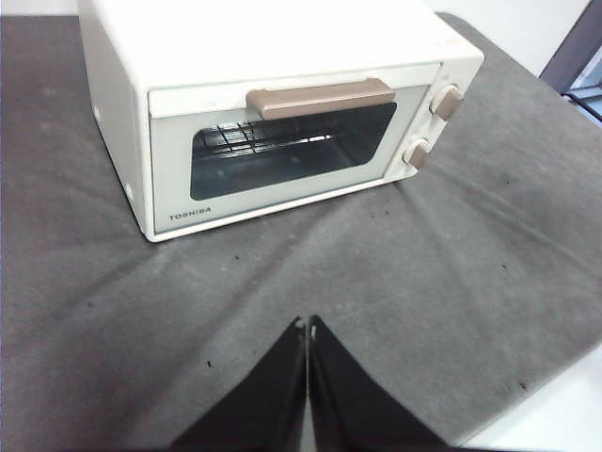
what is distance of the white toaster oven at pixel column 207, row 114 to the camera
Looks like 339 millimetres.
